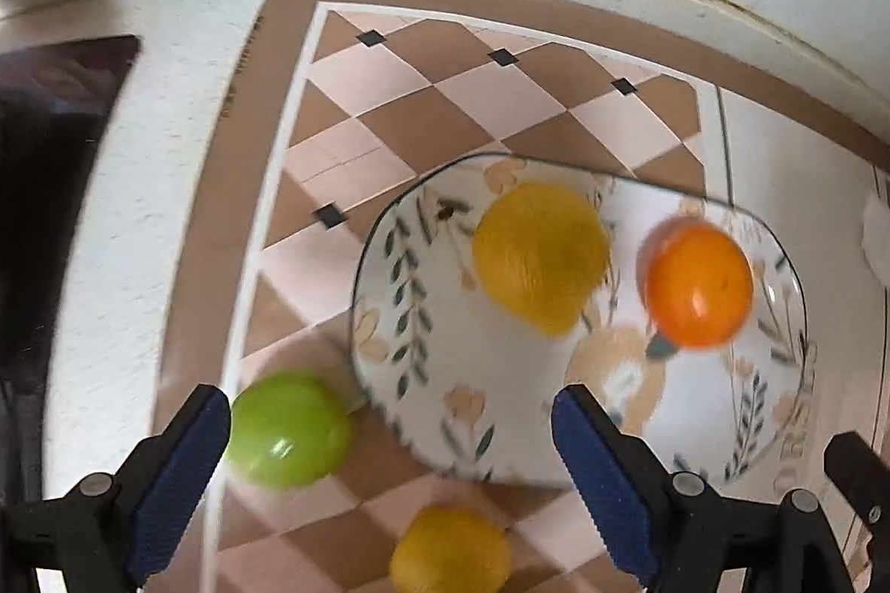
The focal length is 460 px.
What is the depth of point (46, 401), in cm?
23.3
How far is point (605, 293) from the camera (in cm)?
22.6
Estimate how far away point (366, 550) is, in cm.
21.4
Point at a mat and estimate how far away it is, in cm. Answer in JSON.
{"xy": [408, 98], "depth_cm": 25.7}
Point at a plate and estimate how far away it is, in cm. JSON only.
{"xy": [401, 353], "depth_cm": 21.8}
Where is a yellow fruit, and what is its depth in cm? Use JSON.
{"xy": [539, 255], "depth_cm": 17.7}
